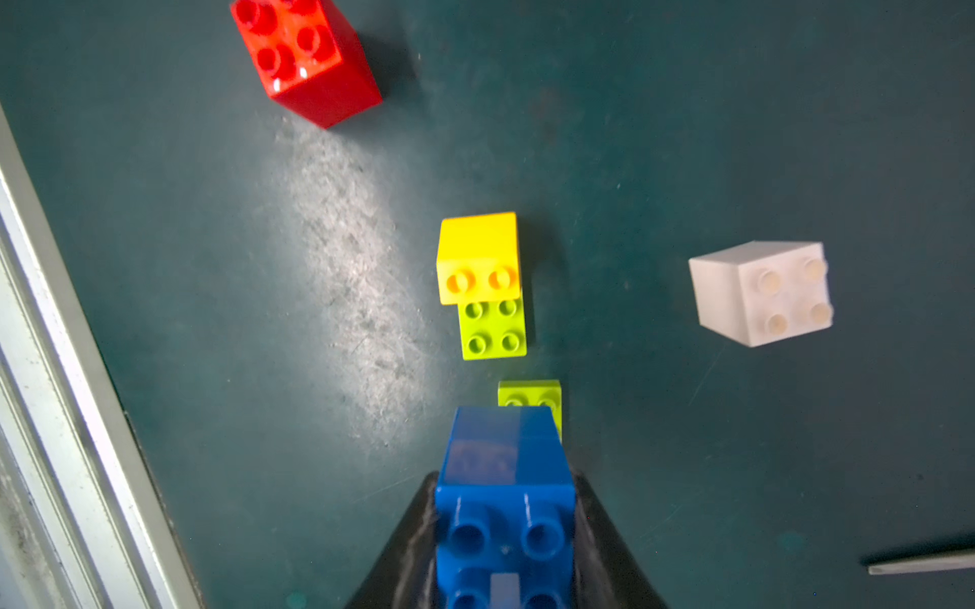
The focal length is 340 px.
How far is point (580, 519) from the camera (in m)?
0.081
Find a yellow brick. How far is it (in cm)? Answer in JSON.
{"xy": [479, 267], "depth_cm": 13.4}
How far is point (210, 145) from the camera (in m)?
0.171
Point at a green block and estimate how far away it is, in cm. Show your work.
Location: (492, 322)
Edges: (460, 332), (525, 326)
Size in pixels = √((525 − 460)² + (332 − 326)²) = 65 px
Actual size ≈ 3.1 cm
Distance = focal length × actual size ÷ size in pixels = 340 × 3.1 ÷ 65 = 16.2 cm
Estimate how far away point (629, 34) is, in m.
0.161
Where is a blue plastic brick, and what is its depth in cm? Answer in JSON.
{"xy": [506, 489], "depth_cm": 7.8}
